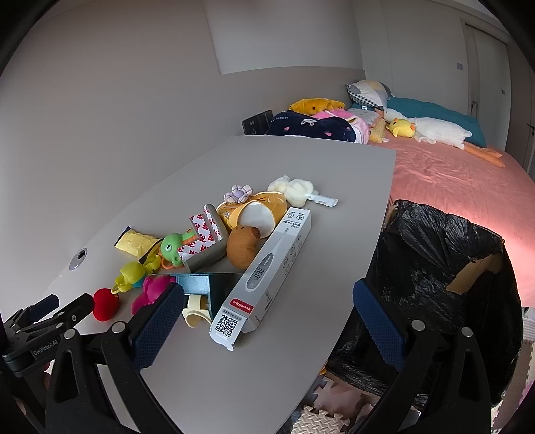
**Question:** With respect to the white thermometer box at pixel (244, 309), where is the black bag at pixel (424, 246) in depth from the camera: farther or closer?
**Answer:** Farther

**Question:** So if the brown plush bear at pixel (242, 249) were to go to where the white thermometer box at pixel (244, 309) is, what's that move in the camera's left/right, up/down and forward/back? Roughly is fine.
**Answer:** 0.01 m right; 0.05 m down; 0.04 m back

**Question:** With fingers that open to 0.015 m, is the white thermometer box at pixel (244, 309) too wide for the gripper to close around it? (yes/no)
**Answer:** Yes

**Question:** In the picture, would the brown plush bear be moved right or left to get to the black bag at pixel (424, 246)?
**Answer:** Right

